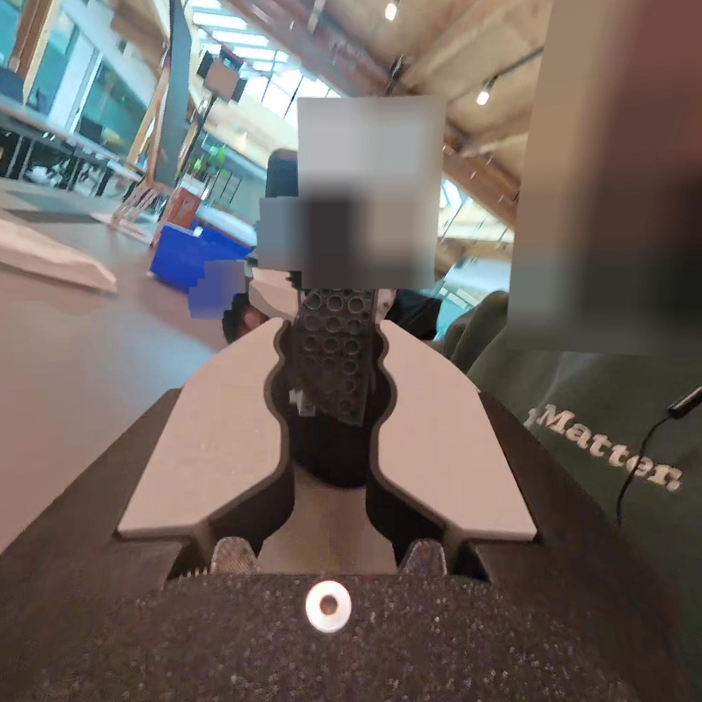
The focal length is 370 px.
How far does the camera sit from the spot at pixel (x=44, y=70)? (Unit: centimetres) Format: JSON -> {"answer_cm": 439}
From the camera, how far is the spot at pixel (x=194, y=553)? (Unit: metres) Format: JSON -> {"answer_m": 0.06}
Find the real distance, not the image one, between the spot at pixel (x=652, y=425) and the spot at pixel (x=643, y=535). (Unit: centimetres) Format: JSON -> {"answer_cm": 7}
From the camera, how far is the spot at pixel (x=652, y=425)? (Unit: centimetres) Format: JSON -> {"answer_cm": 24}
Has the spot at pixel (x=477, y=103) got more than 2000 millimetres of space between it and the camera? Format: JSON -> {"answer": true}
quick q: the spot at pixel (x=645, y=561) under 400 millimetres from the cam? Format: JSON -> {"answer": true}
